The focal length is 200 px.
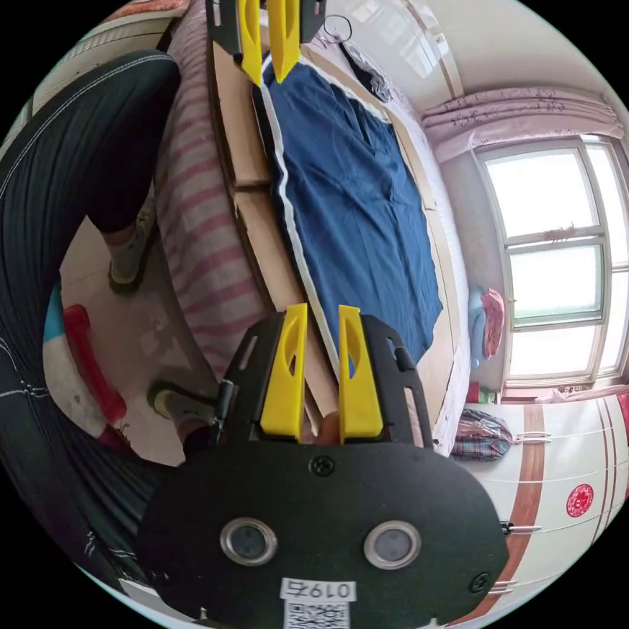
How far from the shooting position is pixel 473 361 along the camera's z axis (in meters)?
1.965

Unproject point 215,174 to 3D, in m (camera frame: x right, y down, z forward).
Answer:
(-0.126, -0.173, 0.199)

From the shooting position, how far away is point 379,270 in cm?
37.9

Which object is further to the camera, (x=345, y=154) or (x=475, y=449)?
(x=475, y=449)

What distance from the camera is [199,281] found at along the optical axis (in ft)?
0.785

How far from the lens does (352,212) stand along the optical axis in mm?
334

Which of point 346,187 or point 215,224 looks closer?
point 215,224

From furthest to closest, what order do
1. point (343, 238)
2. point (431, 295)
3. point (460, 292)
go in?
point (460, 292) → point (431, 295) → point (343, 238)

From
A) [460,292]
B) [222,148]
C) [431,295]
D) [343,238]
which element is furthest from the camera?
[460,292]

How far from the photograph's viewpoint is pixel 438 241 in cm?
88.6

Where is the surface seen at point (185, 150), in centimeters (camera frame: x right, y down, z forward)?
(-18.8, -23.2, 19.6)

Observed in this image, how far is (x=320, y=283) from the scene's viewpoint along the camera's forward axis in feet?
0.889

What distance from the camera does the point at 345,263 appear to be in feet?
1.011

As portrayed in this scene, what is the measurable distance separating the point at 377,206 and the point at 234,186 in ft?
1.041

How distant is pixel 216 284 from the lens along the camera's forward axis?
23.5 centimetres

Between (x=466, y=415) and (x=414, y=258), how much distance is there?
2.566 m

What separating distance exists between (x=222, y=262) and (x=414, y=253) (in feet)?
1.777

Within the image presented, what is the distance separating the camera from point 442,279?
843 mm

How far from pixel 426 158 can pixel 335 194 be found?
1768 mm

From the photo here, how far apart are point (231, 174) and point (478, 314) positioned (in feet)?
8.174

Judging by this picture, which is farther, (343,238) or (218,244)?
(343,238)

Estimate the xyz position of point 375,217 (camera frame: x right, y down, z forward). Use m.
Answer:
(0.129, -0.206, 0.385)

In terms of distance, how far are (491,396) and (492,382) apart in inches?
9.94
